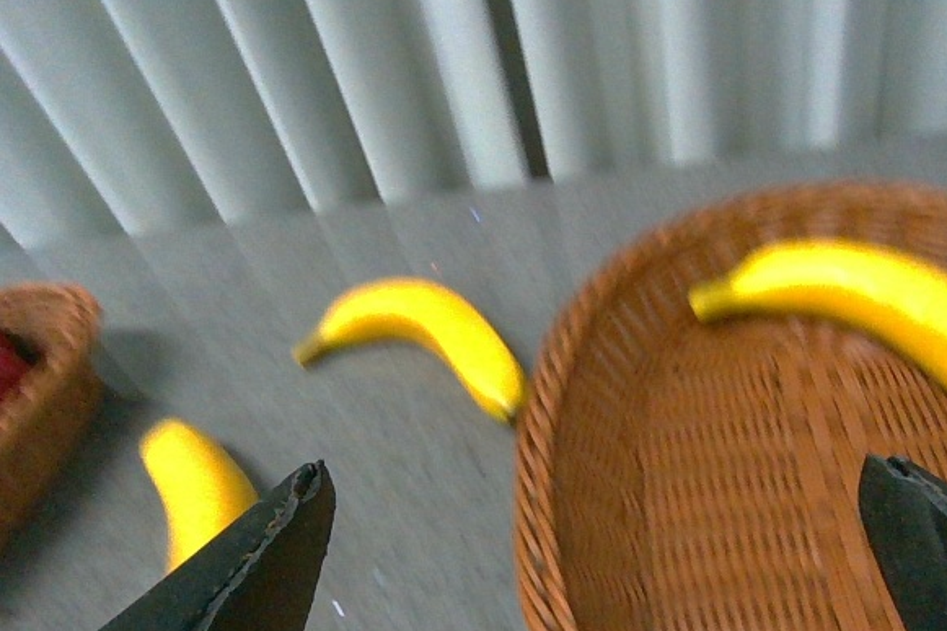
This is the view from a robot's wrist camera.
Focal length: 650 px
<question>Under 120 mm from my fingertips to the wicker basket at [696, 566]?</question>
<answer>no</answer>
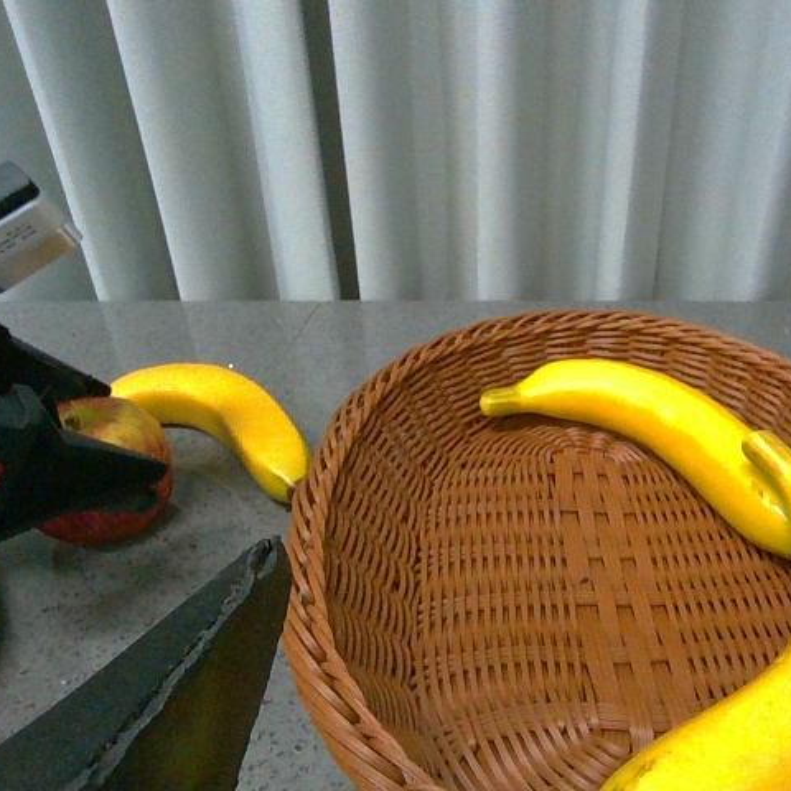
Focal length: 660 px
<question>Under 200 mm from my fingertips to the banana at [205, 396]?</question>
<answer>no</answer>
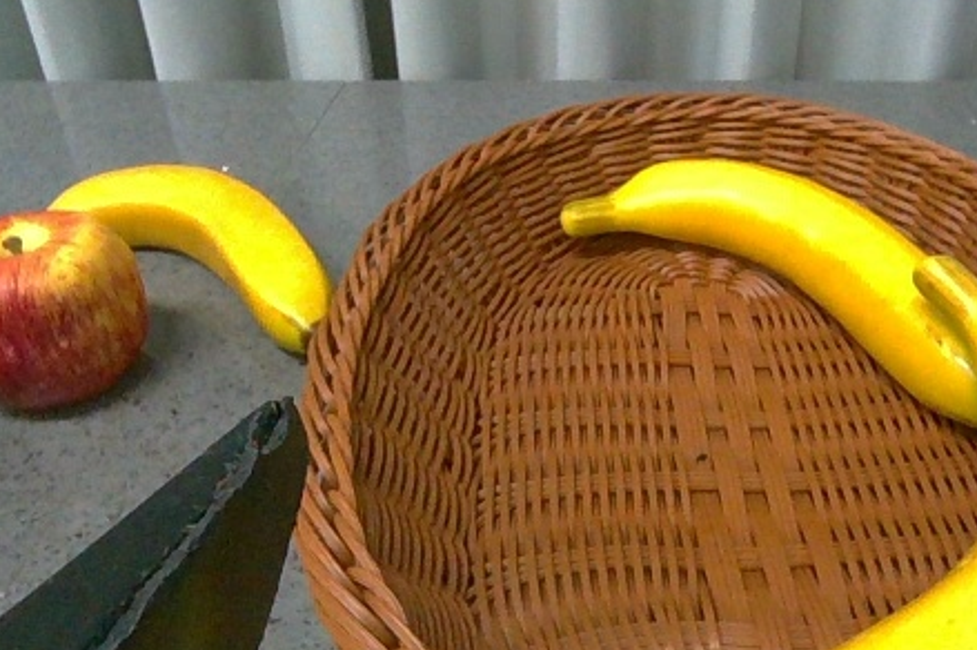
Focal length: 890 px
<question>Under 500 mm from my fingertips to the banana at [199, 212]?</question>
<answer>yes</answer>
